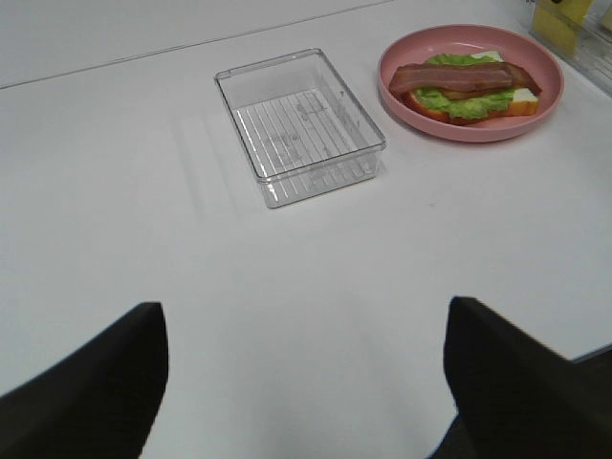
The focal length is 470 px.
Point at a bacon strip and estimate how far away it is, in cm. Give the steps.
Position in the image: (485, 76)
Endpoints: (392, 80), (531, 78)
Apparent span = √((531 − 392)² + (80 − 78)²) = 139 px
Actual span ≈ 15.8 cm
Distance = focal length × actual span ÷ apparent span = 470 × 15.8 ÷ 139 = 53.4 cm
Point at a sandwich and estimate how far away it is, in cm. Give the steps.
Position in the image: (462, 90)
Endpoints: (391, 93), (536, 84)
Apparent span = √((536 − 391)² + (93 − 84)²) = 145 px
Actual span ≈ 16.5 cm
Distance = focal length × actual span ÷ apparent span = 470 × 16.5 ÷ 145 = 53.5 cm
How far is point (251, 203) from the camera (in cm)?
48.0
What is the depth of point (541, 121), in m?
0.505
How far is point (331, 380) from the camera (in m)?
0.358
